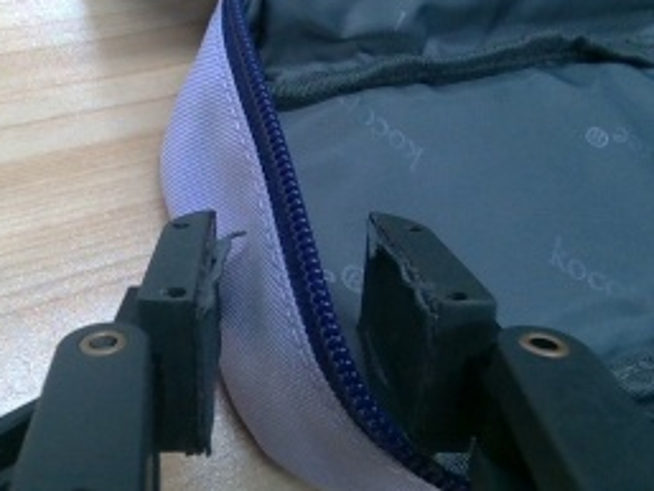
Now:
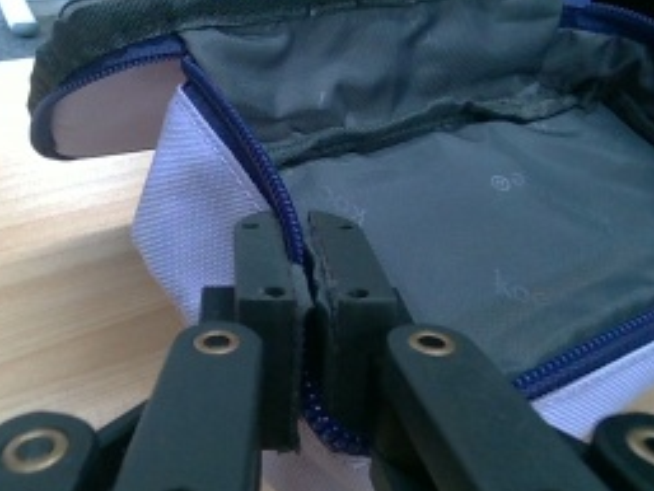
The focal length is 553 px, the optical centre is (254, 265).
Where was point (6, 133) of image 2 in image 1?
out of view
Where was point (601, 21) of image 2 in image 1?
out of view
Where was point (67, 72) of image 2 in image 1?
moved
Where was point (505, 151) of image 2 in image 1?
moved
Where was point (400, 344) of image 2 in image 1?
on the gripper
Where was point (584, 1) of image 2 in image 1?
out of view
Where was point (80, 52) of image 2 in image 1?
moved
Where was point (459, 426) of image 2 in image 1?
on the gripper
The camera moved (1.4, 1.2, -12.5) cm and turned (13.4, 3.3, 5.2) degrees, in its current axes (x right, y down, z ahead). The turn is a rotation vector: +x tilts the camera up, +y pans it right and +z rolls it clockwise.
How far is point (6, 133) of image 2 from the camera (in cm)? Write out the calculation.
In image 1: out of view, so can't triangulate
Estimated depth ~ 29.3 cm
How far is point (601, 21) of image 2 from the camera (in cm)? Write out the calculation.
In image 1: out of view, so can't triangulate
Estimated depth ~ 20.5 cm
